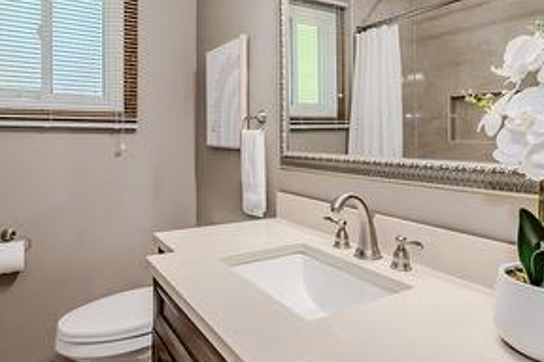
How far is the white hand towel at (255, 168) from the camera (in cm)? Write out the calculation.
Endpoints: (253, 129), (254, 217)
Real span ≈ 37.3 cm
Span in the image = √((254 - 253)² + (217 - 129)²) = 88 px
Focal length ≈ 390 px
Depth = focal length × real span / span in the image = 390 × 37.3 / 88 = 165.3 cm
